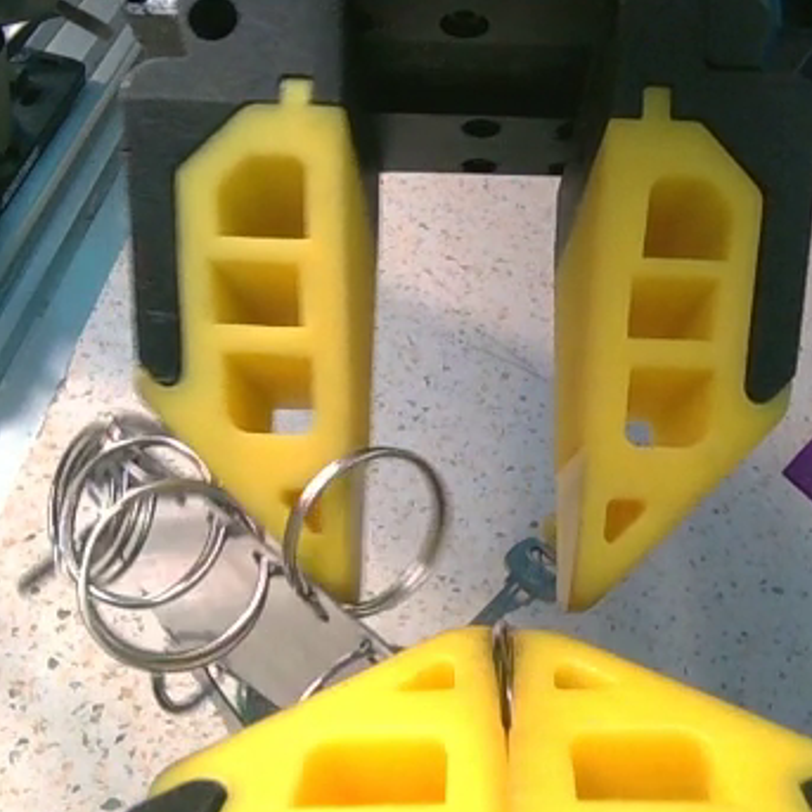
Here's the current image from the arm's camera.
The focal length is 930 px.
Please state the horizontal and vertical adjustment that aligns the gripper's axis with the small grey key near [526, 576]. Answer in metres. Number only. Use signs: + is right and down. 0.009, 0.165
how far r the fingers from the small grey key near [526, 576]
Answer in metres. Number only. 0.264
